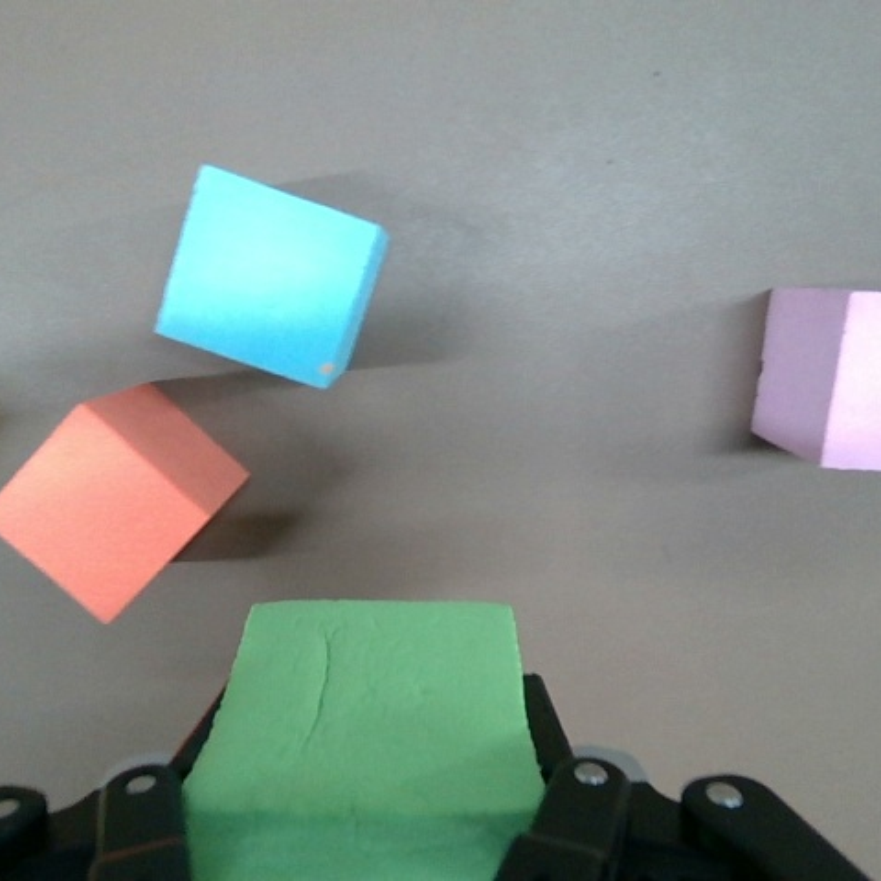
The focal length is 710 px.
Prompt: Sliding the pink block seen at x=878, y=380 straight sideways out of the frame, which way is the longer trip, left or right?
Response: left

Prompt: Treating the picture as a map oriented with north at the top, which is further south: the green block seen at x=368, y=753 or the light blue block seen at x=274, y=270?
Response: the green block

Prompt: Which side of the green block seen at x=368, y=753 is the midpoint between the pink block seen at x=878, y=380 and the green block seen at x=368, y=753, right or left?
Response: right

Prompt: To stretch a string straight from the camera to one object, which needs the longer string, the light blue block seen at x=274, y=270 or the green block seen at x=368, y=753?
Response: the light blue block

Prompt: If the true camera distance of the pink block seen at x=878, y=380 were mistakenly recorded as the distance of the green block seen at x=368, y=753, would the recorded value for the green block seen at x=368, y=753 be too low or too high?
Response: too high

